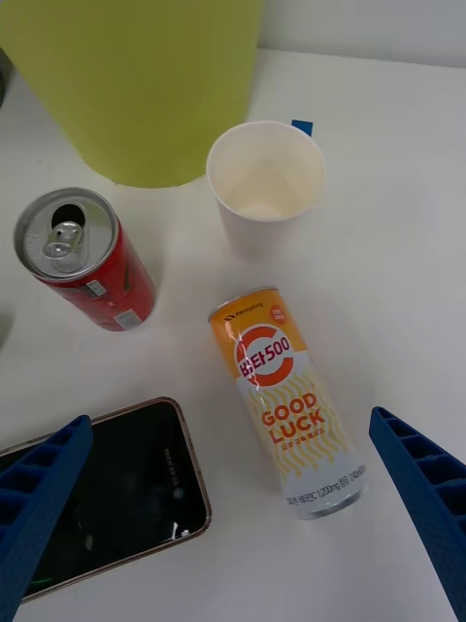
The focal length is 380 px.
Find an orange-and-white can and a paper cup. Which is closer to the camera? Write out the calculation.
Orange-and-white can: pixel (313, 457), depth ~ 20.8 cm
Paper cup: pixel (259, 185), depth ~ 28.6 cm
Depths: 20.8 < 28.6
Closer: orange-and-white can
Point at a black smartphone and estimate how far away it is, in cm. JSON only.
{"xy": [140, 480], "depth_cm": 21.8}
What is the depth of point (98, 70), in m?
0.20
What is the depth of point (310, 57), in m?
0.36
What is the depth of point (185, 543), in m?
0.24
